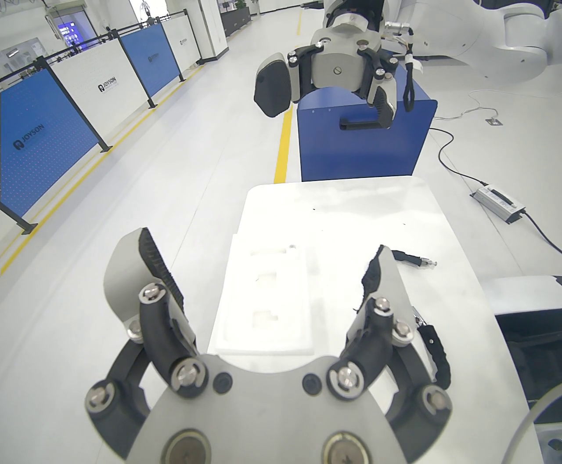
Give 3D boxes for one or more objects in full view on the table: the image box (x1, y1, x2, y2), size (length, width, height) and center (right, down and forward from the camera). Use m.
1. white foam tray: [215, 234, 314, 355], [0.293, 0.196, 0.039], [-0.036, 0.132, 0.501] m

